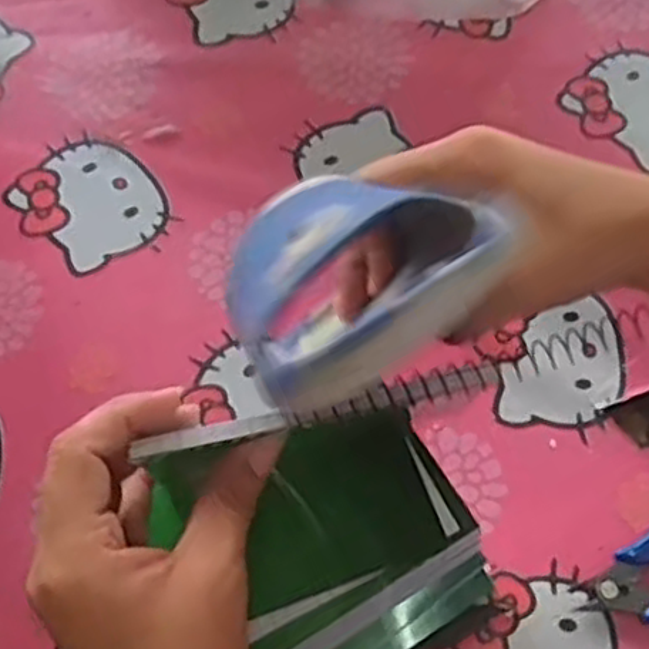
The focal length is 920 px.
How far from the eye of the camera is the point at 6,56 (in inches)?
22.21

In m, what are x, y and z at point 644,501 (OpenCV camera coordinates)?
(0.155, 0.086, 0.439)

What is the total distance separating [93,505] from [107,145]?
0.294 m

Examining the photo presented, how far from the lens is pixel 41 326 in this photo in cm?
49.0

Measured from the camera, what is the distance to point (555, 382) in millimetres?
466

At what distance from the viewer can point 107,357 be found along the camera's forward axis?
47.9 centimetres

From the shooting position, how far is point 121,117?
543 millimetres

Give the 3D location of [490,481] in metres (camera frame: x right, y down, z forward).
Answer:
(0.081, 0.077, 0.446)

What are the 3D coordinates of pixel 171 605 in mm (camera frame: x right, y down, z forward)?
(-47, 88, 287)

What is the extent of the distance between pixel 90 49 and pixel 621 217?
37.1cm

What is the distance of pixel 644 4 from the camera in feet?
1.845

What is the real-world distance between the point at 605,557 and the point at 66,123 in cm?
37.9

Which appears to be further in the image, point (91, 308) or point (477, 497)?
point (91, 308)

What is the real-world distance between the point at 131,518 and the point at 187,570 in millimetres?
63

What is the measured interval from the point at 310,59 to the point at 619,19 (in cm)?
19.1

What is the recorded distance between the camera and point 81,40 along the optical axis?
0.567 meters

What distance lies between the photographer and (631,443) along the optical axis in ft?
1.475

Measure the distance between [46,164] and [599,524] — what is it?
35.8cm

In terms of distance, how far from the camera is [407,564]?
14.79 inches
